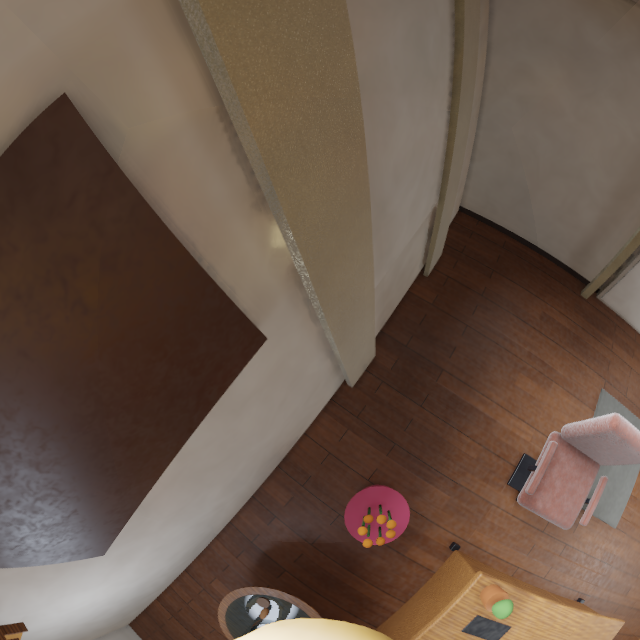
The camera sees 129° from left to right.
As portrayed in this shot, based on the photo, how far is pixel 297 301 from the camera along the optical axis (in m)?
1.104

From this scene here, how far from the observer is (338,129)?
59.7 centimetres

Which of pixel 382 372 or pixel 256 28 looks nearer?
pixel 256 28

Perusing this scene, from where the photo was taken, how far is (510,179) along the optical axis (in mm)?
2219

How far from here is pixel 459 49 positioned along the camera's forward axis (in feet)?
2.728

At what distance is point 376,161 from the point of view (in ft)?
3.059

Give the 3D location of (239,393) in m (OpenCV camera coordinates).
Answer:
(-0.328, 0.300, 1.099)

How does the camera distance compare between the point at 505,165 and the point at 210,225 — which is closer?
the point at 210,225

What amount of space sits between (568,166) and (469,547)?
349.2 cm

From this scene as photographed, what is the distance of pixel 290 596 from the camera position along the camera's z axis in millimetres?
1321

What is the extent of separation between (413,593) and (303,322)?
8.272ft

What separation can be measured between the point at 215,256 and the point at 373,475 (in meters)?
2.165

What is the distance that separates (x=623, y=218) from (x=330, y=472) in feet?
12.042

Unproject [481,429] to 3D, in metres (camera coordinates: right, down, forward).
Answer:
(1.404, 0.952, 2.063)

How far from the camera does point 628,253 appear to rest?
1477 millimetres

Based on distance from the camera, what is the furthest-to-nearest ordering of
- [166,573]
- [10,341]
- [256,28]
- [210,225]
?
[166,573] → [210,225] → [256,28] → [10,341]

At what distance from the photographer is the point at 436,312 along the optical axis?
2.595 meters

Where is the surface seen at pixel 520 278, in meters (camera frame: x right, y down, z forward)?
(2.205, -0.456, 2.556)

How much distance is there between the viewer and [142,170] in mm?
390

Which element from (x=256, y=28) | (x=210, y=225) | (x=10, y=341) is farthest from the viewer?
(x=210, y=225)

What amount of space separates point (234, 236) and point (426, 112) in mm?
1107

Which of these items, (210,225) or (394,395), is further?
(394,395)

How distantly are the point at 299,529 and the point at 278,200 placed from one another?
250.3 cm
